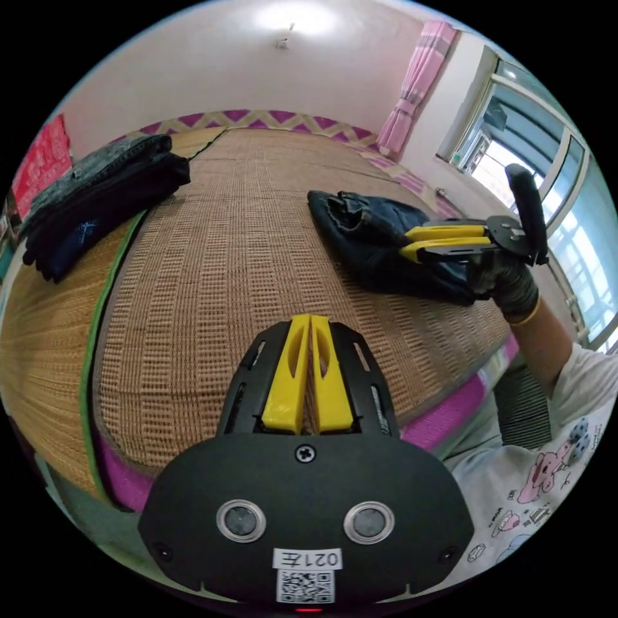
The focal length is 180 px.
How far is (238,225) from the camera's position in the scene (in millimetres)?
300

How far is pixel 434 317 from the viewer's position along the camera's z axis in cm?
30.1

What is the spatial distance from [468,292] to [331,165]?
730 mm

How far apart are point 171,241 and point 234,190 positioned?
0.212 m

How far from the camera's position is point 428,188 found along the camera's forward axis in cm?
105.7

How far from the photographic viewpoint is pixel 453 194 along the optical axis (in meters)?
0.989

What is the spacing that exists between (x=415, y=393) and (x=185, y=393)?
289 millimetres

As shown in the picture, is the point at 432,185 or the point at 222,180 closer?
the point at 222,180

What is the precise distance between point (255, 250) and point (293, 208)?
0.164 metres

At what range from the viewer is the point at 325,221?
1.056 ft

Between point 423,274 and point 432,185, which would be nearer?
point 423,274

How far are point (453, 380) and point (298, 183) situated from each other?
23.50 inches

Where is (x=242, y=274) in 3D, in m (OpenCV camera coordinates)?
(-0.101, -0.060, 0.249)

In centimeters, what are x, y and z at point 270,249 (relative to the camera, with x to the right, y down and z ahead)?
(-7.0, -11.0, 28.6)

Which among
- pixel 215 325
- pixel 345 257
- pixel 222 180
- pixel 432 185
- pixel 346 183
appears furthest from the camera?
pixel 432 185

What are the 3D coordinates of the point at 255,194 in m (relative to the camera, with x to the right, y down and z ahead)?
(-0.133, -0.289, 0.366)

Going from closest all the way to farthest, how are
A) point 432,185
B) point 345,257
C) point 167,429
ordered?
point 167,429, point 345,257, point 432,185

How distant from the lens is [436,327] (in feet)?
0.947

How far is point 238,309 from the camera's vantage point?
222 mm

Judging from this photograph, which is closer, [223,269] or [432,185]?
[223,269]

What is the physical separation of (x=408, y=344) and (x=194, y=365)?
29.2 centimetres

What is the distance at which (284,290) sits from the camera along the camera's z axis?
0.826 feet

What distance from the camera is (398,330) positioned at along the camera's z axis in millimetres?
265
